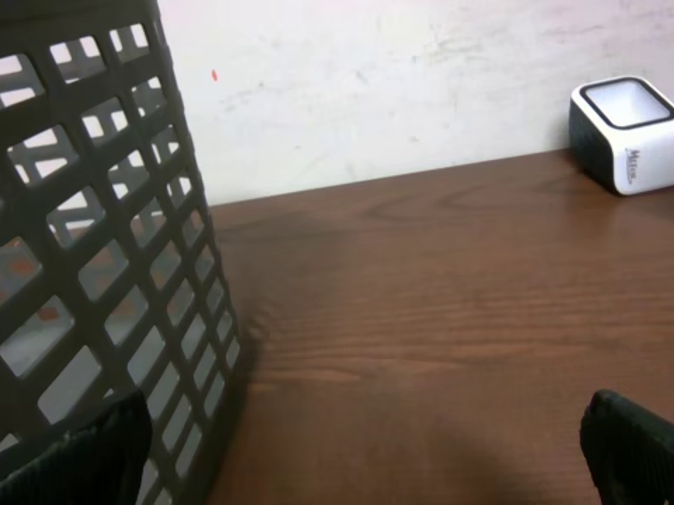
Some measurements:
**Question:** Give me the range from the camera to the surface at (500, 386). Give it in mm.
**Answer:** 284 millimeters

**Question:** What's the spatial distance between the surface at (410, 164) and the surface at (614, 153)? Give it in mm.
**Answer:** 247 millimeters

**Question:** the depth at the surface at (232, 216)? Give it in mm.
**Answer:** 590 millimeters

